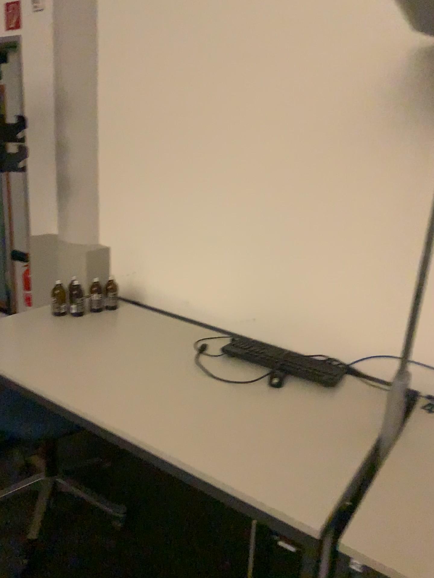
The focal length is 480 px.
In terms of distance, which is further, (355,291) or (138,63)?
(138,63)

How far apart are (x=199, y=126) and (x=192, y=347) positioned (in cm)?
95

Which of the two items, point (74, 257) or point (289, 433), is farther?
point (74, 257)

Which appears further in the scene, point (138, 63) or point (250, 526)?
point (138, 63)

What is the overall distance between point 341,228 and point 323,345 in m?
0.49

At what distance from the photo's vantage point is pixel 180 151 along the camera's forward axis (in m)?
2.16

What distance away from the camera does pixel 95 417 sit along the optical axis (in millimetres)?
1434

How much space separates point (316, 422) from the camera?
1464mm

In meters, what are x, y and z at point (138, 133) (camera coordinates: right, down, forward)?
(-0.37, -0.71, 2.28)

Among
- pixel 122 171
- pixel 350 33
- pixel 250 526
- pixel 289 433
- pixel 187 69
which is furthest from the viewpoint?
pixel 122 171

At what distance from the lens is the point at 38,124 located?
101 inches

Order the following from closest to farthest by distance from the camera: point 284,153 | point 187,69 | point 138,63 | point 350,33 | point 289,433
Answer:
1. point 289,433
2. point 350,33
3. point 284,153
4. point 187,69
5. point 138,63

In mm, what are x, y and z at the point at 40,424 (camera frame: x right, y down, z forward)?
(-639, 517, 1751)

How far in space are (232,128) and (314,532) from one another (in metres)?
1.52

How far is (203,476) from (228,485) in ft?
0.23

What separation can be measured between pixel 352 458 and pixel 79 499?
1.29 meters

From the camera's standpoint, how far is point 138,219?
2.39 meters

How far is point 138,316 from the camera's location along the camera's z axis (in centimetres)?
226

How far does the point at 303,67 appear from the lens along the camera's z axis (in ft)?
5.83

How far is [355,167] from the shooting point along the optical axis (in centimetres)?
174

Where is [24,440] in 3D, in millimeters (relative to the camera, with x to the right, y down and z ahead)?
(-700, 577, 1758)

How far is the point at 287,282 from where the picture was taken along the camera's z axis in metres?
2.00

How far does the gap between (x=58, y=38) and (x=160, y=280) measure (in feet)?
4.33
